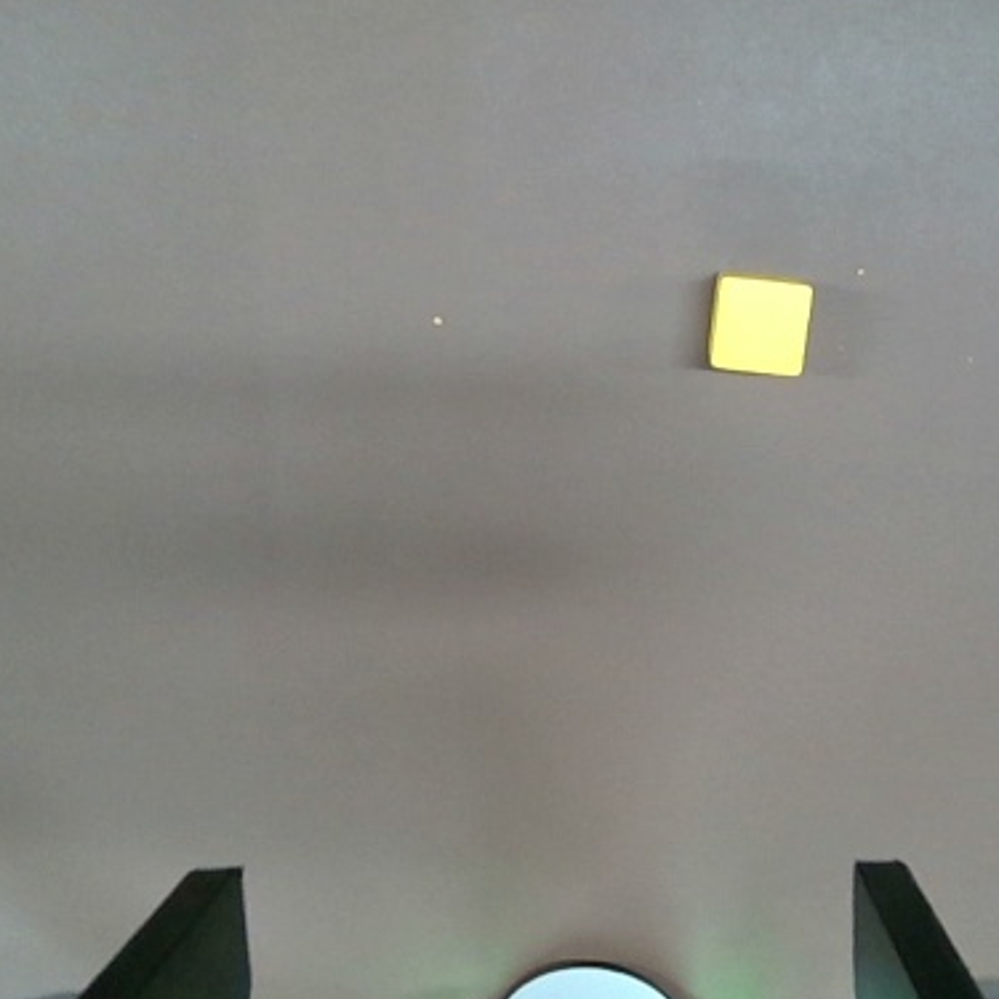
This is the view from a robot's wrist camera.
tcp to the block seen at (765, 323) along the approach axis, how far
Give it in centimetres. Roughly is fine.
41

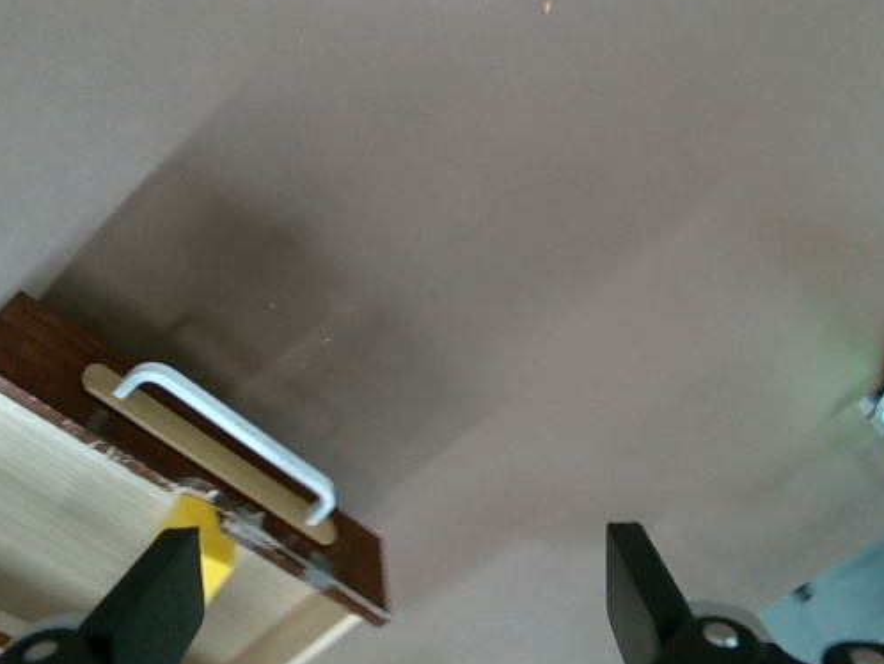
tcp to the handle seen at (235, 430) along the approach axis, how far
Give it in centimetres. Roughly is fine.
27

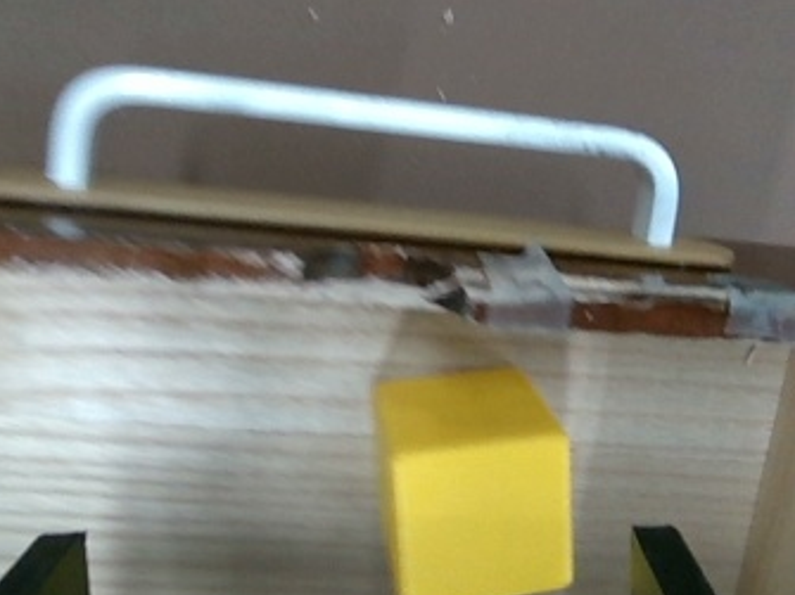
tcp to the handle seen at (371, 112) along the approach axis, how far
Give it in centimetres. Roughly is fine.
8

